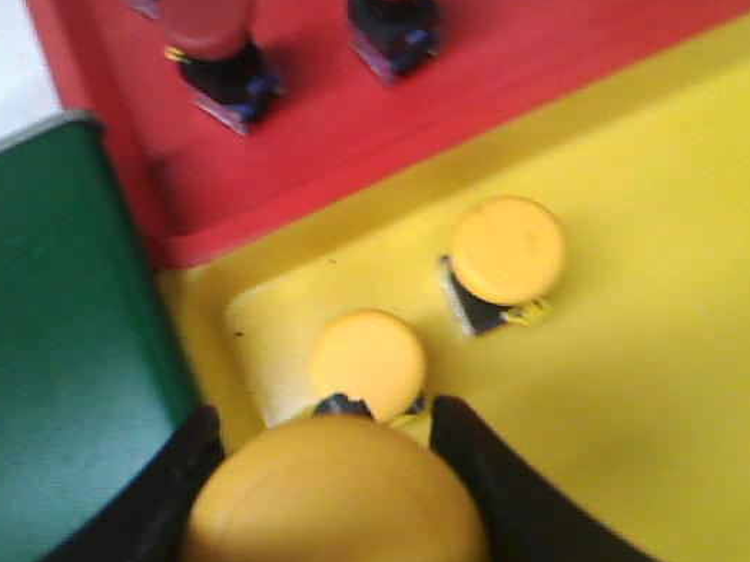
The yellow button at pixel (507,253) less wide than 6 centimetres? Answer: Yes.
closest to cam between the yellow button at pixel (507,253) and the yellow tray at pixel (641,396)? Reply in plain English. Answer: The yellow button, by the look of it.
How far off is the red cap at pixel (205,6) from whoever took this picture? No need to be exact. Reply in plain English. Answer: 27 centimetres, roughly.
